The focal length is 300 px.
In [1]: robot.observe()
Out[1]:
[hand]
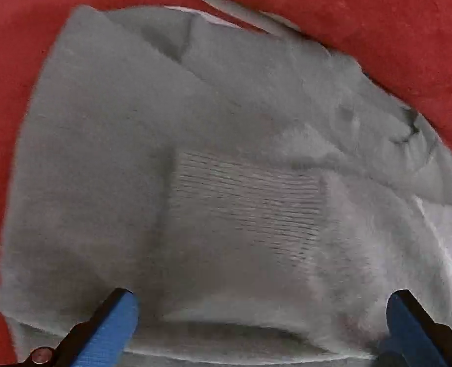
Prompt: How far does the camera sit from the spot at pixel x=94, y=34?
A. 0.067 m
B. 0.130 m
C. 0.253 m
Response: B.

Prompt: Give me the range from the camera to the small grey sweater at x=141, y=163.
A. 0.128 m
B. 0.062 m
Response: A.

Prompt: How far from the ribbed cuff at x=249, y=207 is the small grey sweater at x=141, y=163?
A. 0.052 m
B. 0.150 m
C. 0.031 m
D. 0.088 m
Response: A.

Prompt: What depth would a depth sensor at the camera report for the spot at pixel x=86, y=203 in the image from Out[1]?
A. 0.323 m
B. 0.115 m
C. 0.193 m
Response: B.

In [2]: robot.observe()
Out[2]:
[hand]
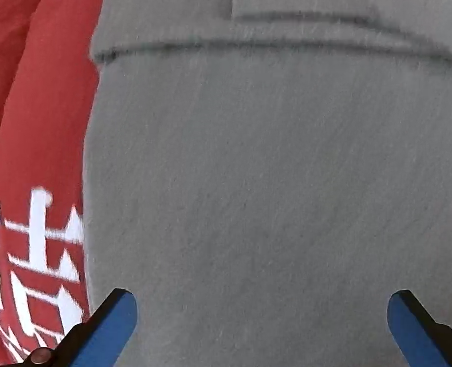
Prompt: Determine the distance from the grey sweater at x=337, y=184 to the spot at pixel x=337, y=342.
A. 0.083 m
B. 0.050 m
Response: A.

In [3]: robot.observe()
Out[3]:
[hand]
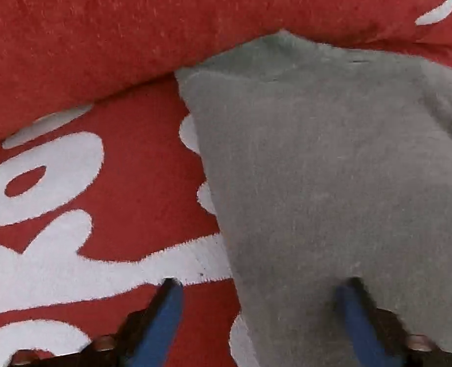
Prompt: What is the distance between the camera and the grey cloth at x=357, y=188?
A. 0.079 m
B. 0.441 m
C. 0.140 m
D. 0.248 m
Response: C.

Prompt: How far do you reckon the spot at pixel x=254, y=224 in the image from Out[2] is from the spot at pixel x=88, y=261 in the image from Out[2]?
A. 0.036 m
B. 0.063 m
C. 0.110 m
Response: C.

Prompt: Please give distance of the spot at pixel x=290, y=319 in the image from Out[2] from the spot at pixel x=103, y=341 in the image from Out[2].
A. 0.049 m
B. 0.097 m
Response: B.

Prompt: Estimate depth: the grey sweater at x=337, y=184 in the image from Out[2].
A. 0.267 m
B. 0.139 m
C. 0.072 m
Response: B.

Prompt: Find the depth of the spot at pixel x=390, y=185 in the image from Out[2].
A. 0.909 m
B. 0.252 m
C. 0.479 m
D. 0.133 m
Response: D.

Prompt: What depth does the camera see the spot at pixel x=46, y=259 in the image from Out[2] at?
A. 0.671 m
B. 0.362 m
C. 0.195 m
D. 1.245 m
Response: C.

